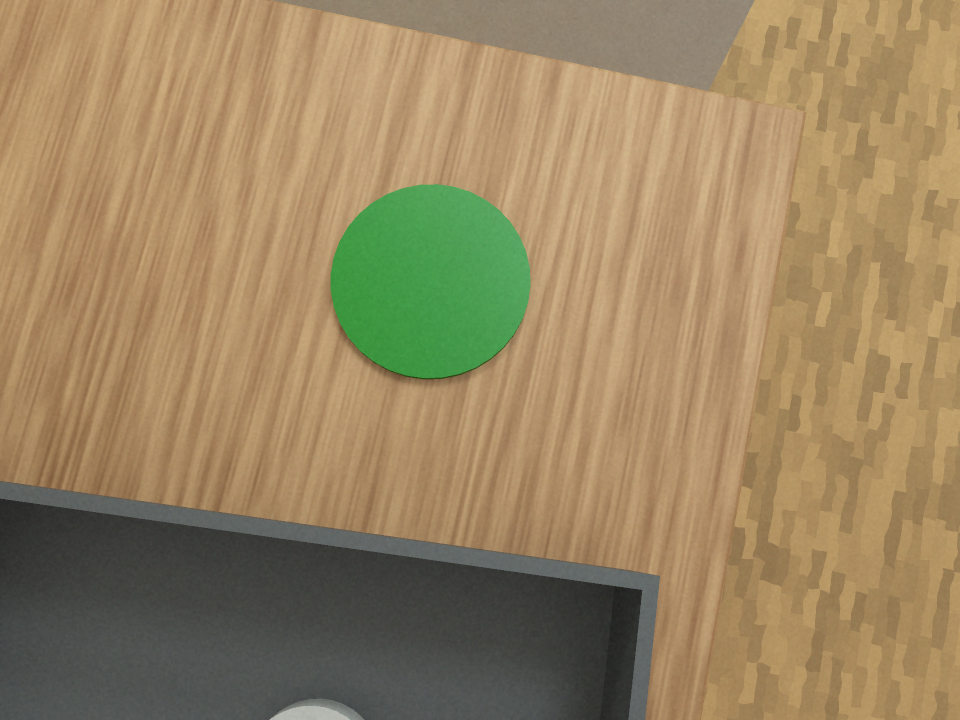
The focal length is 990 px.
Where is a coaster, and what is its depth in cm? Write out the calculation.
Pixel: (430, 281)
Endpoints: (331, 286), (529, 276)
Span in the image = √((529 - 331)² + (286 - 276)²) = 198 px
Physical span ≈ 9.2 cm
Distance = focal length × physical span / span in the image = 990 × 9.2 / 198 = 46.0 cm
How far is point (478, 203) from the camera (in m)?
0.462
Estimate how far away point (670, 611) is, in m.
0.433
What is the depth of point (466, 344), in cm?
45.0
